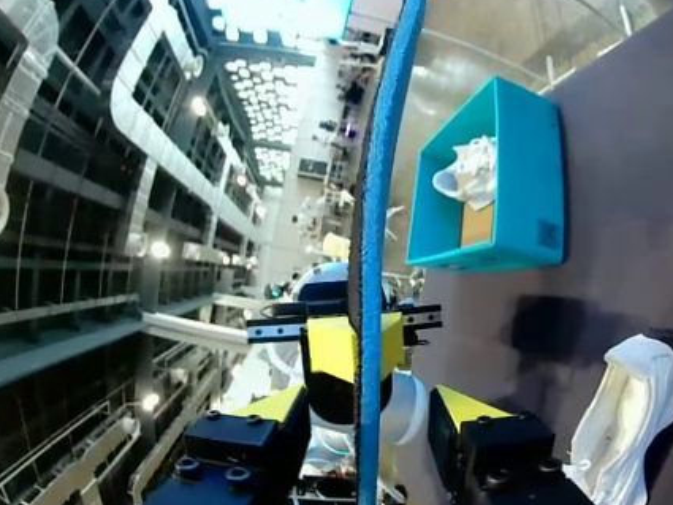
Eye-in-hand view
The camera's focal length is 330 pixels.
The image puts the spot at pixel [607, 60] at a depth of 0.33 metres.
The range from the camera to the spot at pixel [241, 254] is 7.36 metres.
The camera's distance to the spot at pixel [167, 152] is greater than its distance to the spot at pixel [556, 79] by 3.98 metres.
